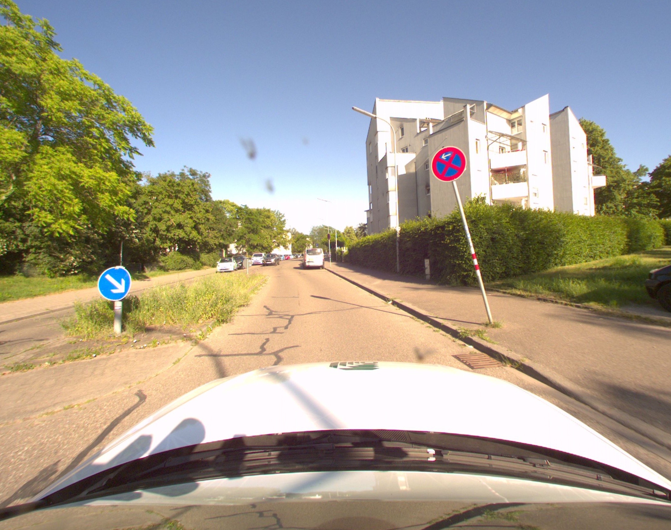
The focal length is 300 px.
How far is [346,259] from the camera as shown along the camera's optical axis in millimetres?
34971

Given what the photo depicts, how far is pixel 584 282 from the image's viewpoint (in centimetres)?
711

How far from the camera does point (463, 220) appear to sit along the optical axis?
1002 cm

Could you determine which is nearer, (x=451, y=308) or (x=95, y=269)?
(x=451, y=308)

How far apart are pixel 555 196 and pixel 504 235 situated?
1235 inches

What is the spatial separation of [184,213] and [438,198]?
26.1 m

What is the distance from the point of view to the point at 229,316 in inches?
263

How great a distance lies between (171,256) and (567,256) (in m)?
31.3

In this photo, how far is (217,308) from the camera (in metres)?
6.62

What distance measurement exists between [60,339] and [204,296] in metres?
2.48

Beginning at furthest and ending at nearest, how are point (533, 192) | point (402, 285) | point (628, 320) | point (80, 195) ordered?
point (533, 192) → point (80, 195) → point (402, 285) → point (628, 320)

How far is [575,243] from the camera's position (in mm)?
12906

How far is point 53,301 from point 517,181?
3078 cm

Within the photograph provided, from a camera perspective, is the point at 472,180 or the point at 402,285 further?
the point at 472,180

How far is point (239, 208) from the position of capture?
219 ft

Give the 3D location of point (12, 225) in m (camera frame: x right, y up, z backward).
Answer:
(-15.43, 1.89, -14.94)

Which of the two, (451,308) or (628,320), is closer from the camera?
(628,320)

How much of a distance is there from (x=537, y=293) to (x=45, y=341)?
431 inches

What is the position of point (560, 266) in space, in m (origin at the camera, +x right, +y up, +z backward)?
(9.87, -0.05, -12.51)

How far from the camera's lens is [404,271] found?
15.6m

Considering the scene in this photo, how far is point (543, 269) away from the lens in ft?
38.9

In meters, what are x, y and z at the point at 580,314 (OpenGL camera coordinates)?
(4.52, -0.90, -5.30)

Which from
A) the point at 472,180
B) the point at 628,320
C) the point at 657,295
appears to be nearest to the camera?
the point at 628,320
